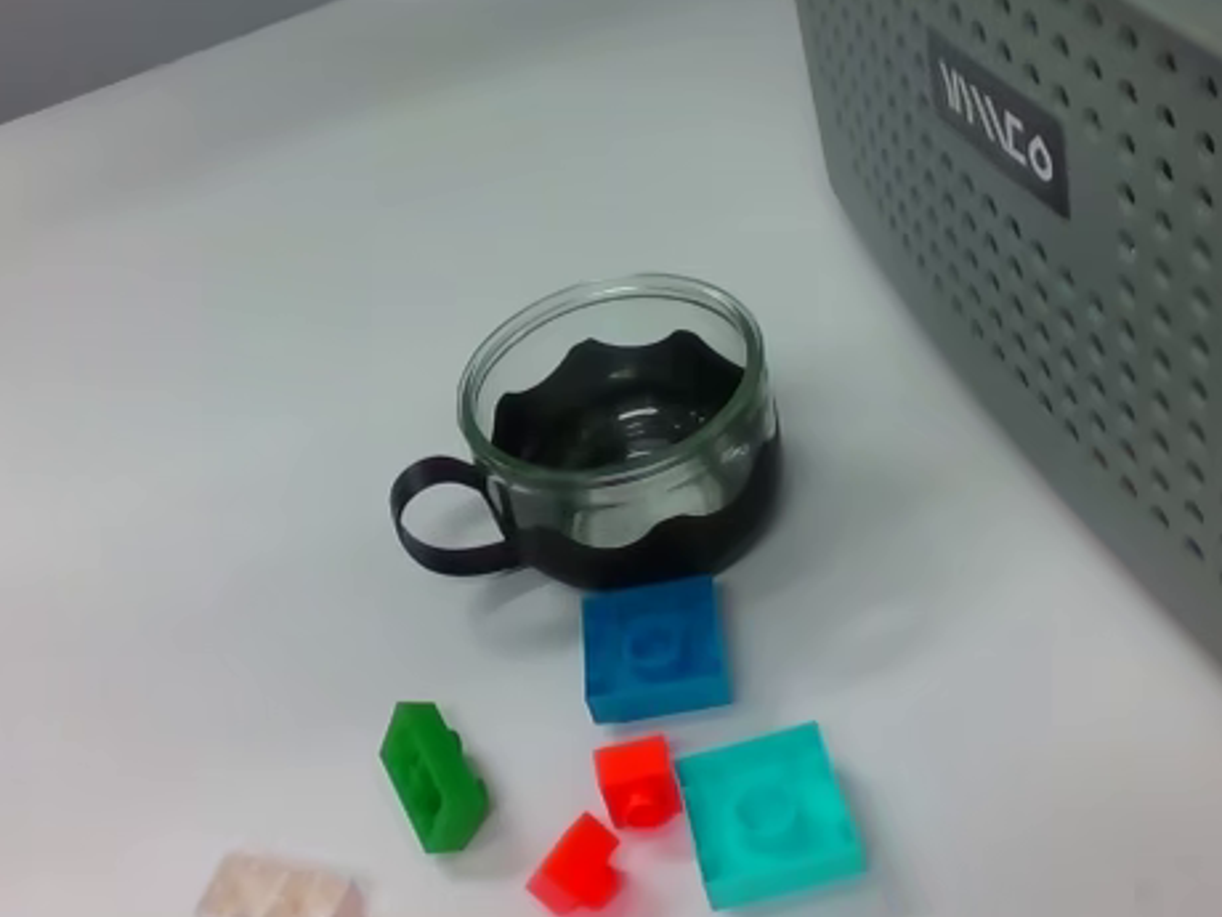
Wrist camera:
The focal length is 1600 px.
- Tell me if the blue block @ (x=652, y=639) is wider than 6 centimetres. True or false?
= False
- What is the Euclidean distance between the blue block @ (x=652, y=639) and the black label @ (x=1016, y=134)? Report lengths in cm.
= 13.7
- Between the black label and the blue block @ (x=652, y=639), which is nearer the lens?
= black label
